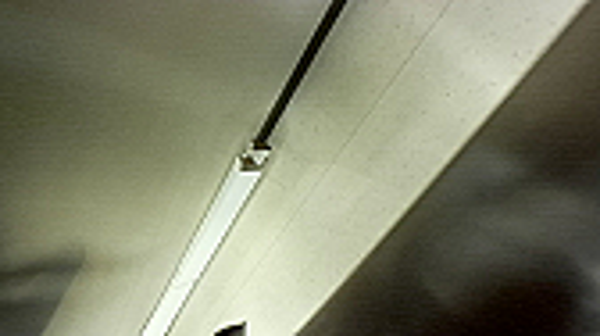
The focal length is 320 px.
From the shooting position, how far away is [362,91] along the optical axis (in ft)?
2.40

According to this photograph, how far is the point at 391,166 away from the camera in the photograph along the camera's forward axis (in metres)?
0.73

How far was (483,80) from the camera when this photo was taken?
60.6 centimetres

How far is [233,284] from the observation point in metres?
1.09

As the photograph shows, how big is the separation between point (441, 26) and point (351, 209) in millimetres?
441

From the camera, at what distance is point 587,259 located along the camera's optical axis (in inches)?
9.61

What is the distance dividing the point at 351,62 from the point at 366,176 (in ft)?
0.87

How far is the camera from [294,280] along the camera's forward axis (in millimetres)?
941

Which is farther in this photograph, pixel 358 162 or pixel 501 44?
pixel 358 162

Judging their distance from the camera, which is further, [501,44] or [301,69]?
[301,69]

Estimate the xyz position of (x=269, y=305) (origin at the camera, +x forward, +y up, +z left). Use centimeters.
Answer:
(101.2, -43.3, 9.3)

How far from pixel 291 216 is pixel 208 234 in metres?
0.25

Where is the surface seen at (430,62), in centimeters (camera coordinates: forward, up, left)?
(65.2, 21.4, -26.5)

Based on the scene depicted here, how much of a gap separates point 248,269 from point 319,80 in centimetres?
63.6

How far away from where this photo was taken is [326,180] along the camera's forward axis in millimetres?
829

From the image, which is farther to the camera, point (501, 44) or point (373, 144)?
point (373, 144)

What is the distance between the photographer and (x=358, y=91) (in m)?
0.74

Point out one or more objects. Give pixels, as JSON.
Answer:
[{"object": "ceiling light strip", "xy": [216, 234]}]
